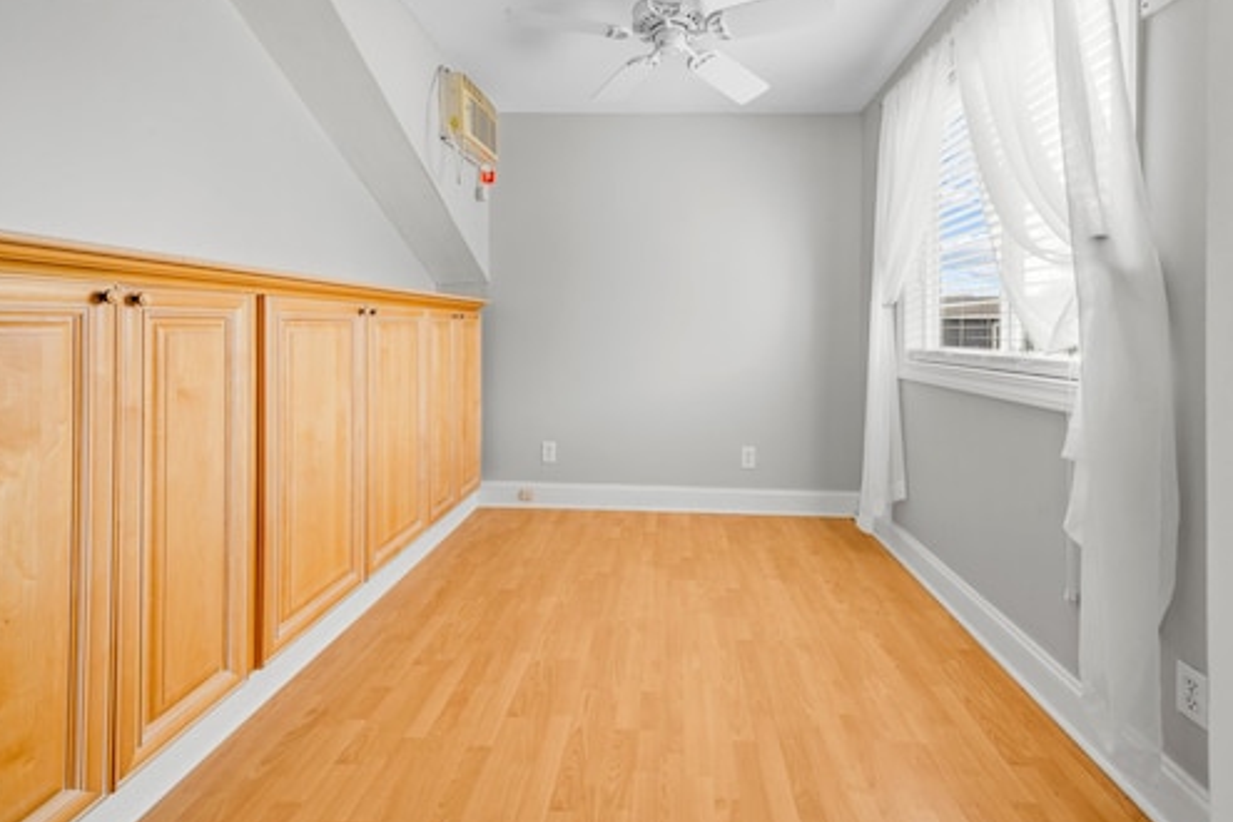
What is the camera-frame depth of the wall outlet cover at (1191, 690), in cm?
128.4
